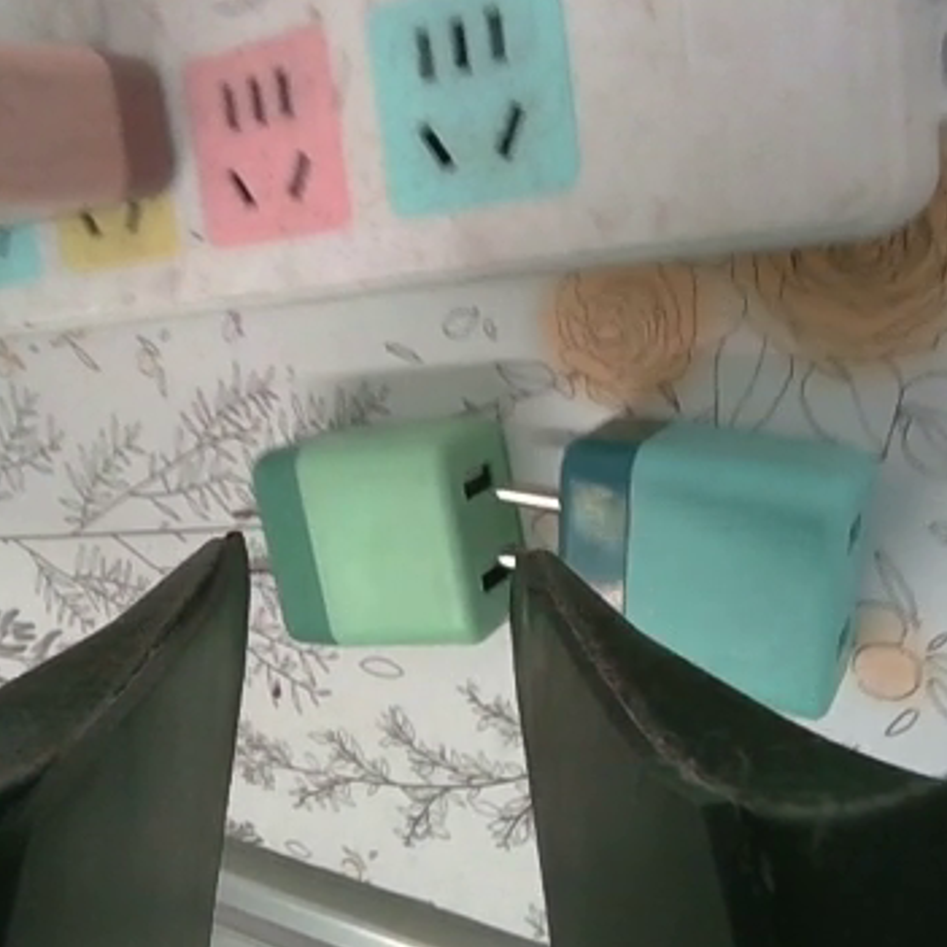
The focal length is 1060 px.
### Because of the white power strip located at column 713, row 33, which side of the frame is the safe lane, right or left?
left

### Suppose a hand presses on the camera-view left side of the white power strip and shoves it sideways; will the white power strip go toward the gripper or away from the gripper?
away from the gripper

